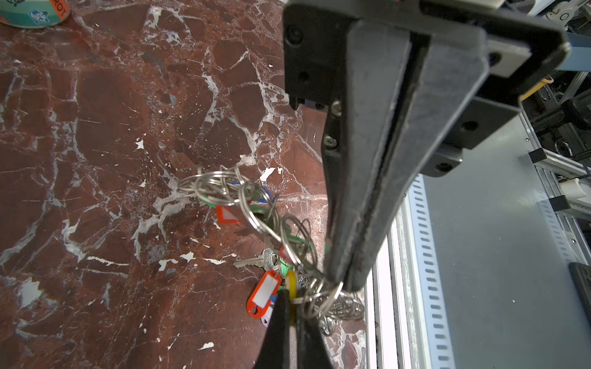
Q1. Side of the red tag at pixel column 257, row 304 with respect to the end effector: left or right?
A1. Left

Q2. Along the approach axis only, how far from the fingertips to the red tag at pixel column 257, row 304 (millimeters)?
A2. 85 mm

